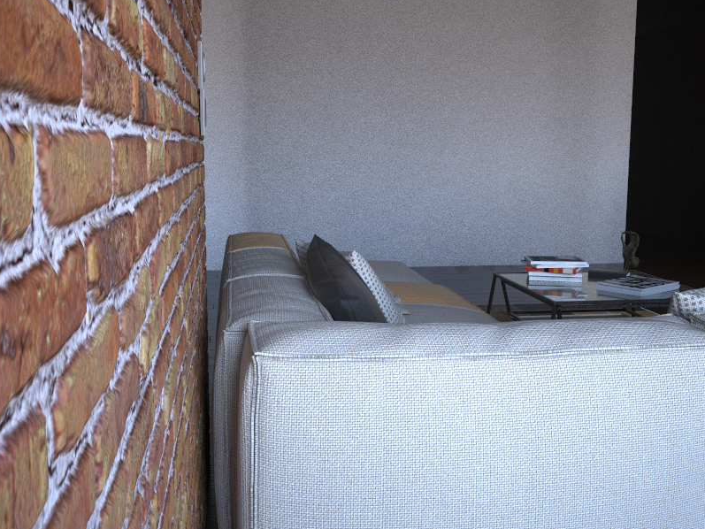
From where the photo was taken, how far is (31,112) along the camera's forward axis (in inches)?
14.5

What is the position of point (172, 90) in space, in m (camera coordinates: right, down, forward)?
(-0.29, -0.28, 1.26)

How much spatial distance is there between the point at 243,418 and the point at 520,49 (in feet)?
19.3

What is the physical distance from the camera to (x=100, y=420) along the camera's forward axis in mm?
536

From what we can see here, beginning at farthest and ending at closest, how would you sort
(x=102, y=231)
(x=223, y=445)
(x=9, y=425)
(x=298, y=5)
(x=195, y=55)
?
(x=298, y=5)
(x=195, y=55)
(x=223, y=445)
(x=102, y=231)
(x=9, y=425)

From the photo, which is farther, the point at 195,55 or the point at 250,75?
the point at 250,75

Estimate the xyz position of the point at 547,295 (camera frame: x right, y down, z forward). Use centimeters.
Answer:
(85, 13, 343)

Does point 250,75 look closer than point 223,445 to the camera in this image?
No

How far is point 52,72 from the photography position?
0.39 m

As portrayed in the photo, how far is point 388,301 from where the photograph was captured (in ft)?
8.24

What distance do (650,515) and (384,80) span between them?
5.41m

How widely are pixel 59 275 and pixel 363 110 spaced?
6.37 m

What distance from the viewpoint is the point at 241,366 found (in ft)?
5.37

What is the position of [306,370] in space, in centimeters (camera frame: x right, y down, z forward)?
(-9, 20, 152)

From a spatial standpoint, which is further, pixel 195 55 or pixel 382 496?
pixel 195 55

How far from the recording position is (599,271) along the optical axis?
12.9 ft

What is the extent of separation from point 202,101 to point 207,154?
14.6 feet

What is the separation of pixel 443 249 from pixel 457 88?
1.39 metres

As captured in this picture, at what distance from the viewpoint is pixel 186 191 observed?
59.4 inches

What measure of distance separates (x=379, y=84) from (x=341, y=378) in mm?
5385

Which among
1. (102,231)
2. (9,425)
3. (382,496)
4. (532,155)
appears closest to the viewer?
(9,425)

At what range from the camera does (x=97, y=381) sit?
511 mm

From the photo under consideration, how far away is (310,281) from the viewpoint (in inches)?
89.3
